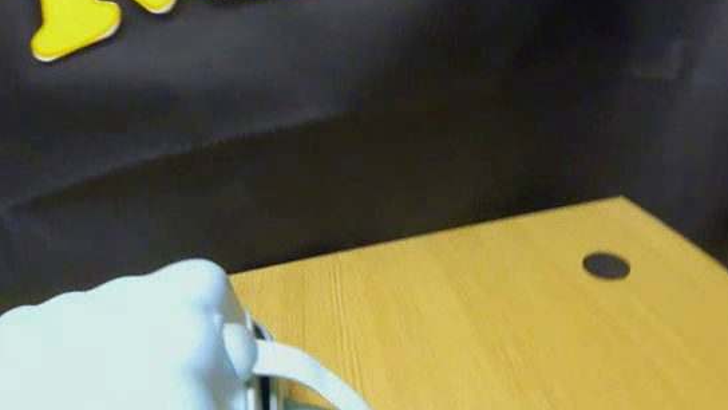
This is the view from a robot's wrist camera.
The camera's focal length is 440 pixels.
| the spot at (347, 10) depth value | 37.0 centimetres |
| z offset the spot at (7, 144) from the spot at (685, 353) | 9.0 centimetres |
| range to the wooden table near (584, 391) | 25.0 centimetres |
